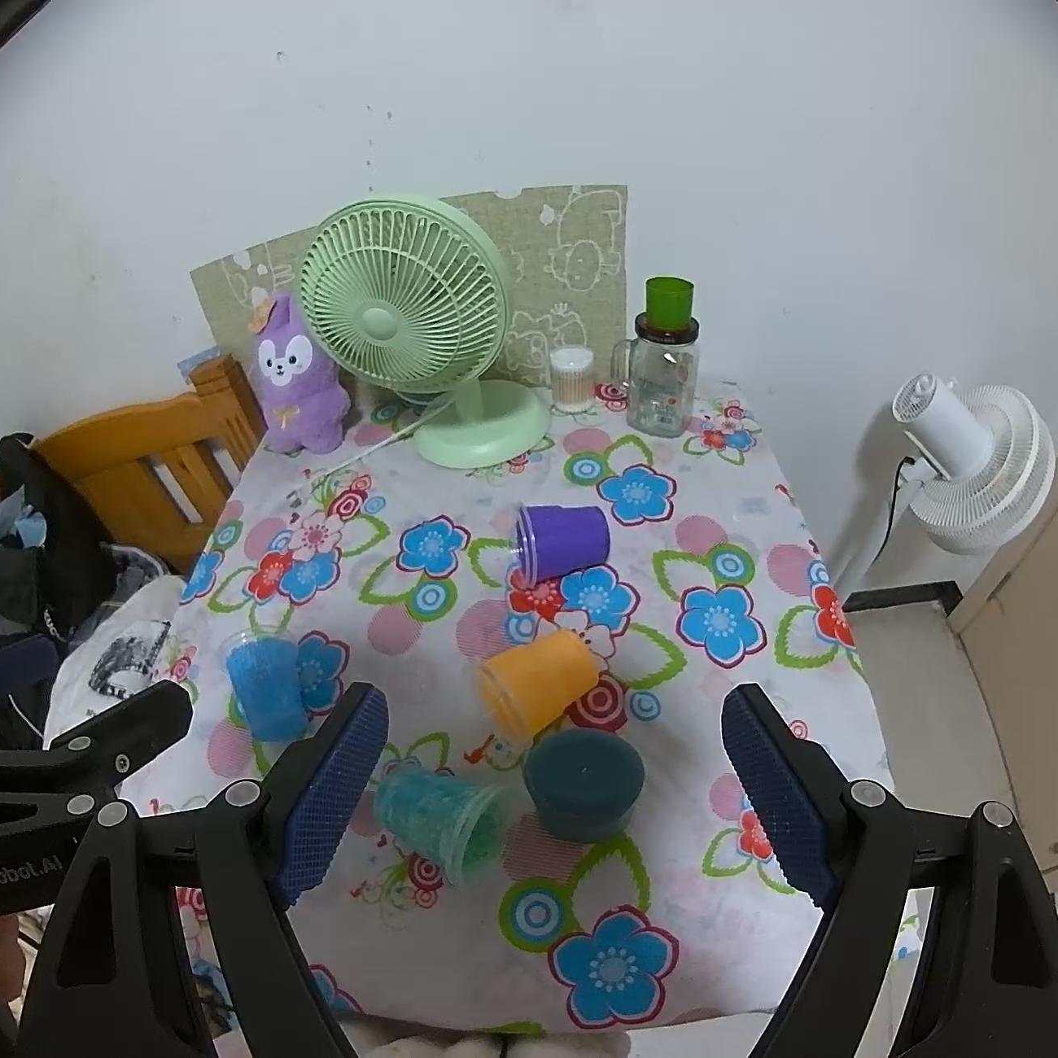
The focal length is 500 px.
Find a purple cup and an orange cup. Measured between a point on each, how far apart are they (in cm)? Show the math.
Purple cup: pixel (562, 542), depth ≈ 42.4 cm
Orange cup: pixel (538, 680), depth ≈ 33.7 cm
Difference across the image ≈ 9.9 cm
Depth difference = 42.4 − 33.7 = 8.7 cm
Straight-line distance = √(difference across the image² + depth difference²) = √(9.9² + 8.7²) = 13.2 cm
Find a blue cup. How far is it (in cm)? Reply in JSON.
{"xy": [265, 684], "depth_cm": 35.1}
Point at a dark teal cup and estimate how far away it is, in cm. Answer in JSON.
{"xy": [583, 782], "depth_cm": 24.4}
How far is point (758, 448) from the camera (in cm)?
57.1
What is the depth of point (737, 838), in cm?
30.3
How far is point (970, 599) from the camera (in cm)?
105.5
